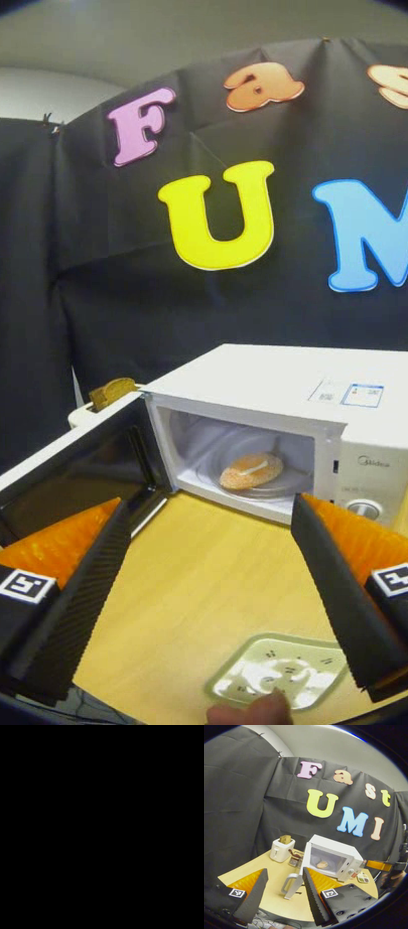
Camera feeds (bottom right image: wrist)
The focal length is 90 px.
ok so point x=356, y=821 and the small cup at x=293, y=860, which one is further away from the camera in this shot Point x=356, y=821.
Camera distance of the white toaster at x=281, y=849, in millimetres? Roughly 617 mm.
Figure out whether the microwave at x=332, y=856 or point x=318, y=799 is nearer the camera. The microwave at x=332, y=856.
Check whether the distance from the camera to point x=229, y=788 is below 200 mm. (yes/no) No.
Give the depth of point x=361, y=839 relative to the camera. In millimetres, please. Roughly 992 mm.
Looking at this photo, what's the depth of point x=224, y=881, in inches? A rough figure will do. Roughly 9 in.
